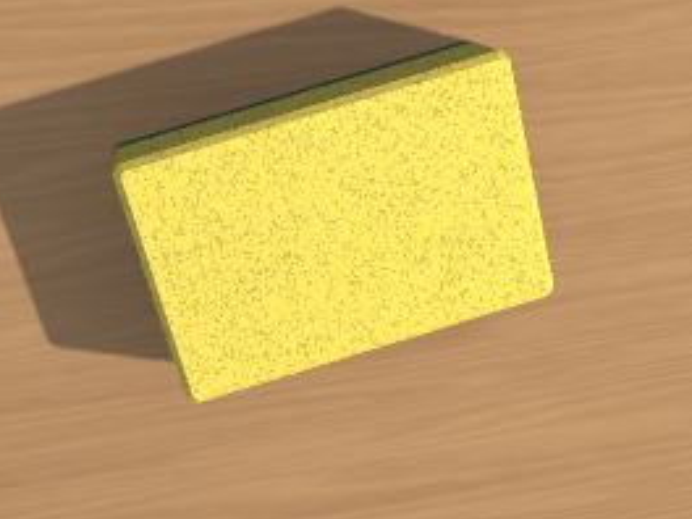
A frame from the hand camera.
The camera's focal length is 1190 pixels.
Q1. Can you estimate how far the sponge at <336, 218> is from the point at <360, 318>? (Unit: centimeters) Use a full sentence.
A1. A straight line from the point at <360, 318> to the sponge at <336, 218> would be 2.9 cm long.

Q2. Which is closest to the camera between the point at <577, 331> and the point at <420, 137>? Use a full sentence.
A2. Looking at the point at <577, 331> and the point at <420, 137>, what sits nearer the lens is the point at <420, 137>.

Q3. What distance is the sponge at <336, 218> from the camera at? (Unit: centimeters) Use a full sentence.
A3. Along the camera's viewing axis, the sponge at <336, 218> is 32.1 cm out.

